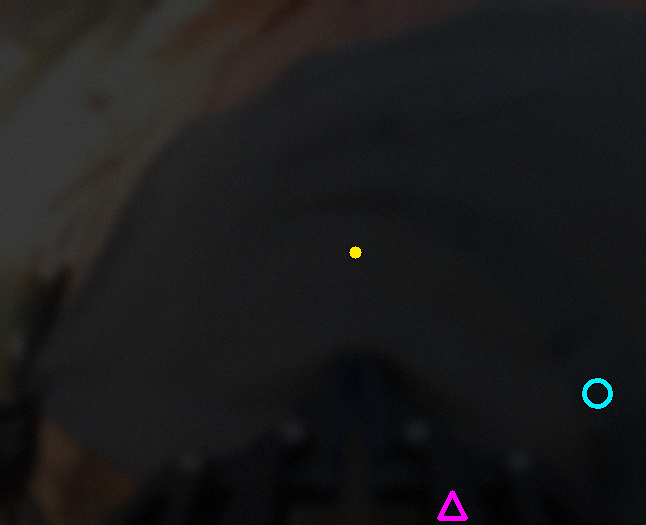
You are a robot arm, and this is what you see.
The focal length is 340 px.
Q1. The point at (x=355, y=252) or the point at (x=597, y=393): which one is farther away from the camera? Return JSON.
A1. {"estimate": "point at (x=355, y=252)"}

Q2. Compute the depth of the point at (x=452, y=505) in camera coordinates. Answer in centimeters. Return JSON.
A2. {"estimate_cm": 5.0}

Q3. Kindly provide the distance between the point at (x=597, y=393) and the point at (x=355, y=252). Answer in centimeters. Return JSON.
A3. {"estimate_cm": 10.6}

